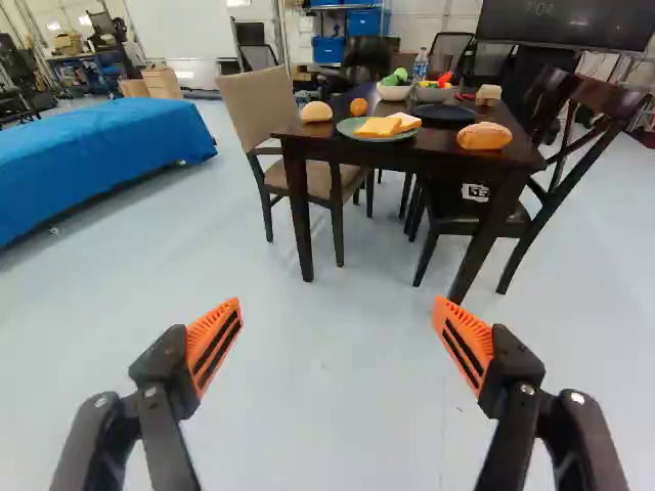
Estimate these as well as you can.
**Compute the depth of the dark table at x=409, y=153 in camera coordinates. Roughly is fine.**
Its depth is about 26 inches.

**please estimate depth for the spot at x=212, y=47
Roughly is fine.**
About 155 inches.

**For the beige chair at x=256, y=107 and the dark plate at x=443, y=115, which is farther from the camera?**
Probably the beige chair.

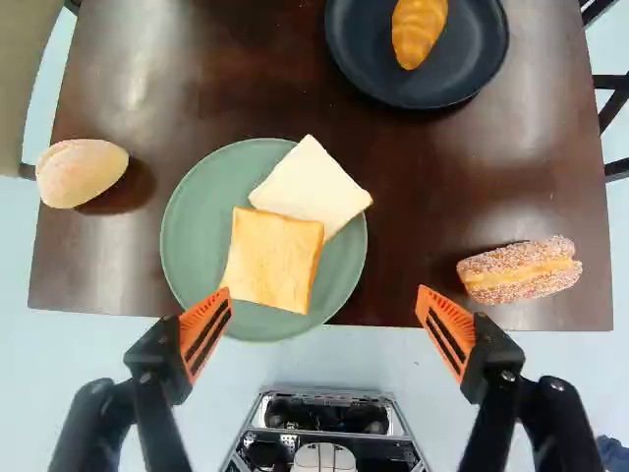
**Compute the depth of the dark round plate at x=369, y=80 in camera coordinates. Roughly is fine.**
Its depth is about 12 inches.

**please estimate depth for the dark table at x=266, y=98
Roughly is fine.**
About 13 inches.

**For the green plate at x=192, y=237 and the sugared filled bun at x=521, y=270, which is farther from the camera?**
Probably the green plate.

